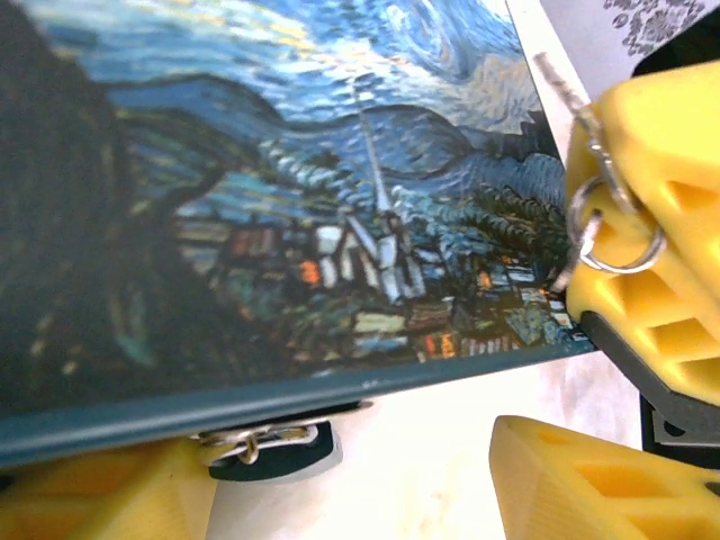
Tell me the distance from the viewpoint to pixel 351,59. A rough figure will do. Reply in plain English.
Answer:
In camera coordinates, pixel 351,59 has a depth of 7 centimeters.
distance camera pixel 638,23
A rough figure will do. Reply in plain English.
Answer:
The distance from the camera to pixel 638,23 is 47 centimeters.
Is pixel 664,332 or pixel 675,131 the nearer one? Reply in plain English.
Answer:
Measured from the camera, the closer of pixel 664,332 and pixel 675,131 is pixel 675,131.
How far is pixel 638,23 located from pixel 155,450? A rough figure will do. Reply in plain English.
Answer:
In the real scene, pixel 638,23 and pixel 155,450 are separated by 61 centimeters, point to point.
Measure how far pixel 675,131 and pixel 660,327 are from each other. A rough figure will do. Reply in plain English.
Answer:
The distance of pixel 675,131 from pixel 660,327 is about 4 centimeters.
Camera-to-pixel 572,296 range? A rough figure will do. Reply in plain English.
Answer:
Judging by eye, pixel 572,296 is 9 centimeters from the camera.
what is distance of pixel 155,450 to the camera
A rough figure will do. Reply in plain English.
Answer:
Pixel 155,450 is at a depth of 7 centimeters.
